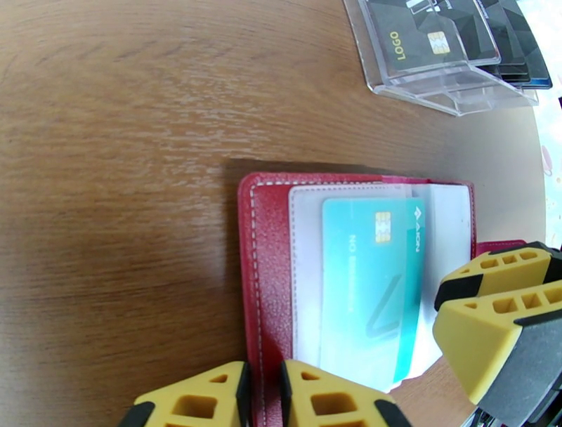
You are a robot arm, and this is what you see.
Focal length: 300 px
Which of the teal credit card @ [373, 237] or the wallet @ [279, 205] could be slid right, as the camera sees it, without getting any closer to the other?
the teal credit card

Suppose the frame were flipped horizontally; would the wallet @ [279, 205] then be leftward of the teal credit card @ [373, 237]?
no

